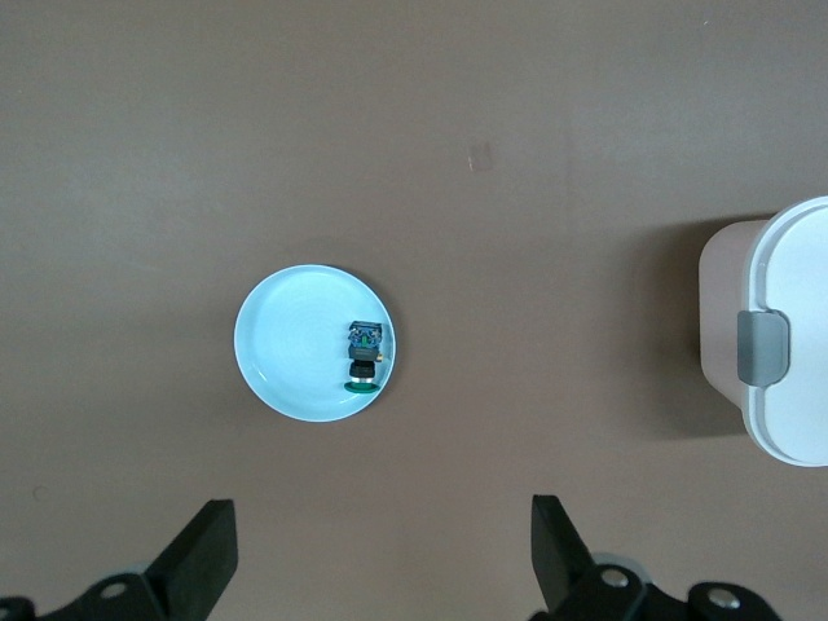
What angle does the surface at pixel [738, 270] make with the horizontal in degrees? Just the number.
75
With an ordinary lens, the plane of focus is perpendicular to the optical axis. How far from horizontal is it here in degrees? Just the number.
10
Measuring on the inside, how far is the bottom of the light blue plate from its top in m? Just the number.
0.014
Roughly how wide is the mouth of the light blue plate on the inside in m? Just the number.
0.166
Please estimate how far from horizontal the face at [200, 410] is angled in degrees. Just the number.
0
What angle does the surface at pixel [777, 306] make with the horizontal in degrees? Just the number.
7
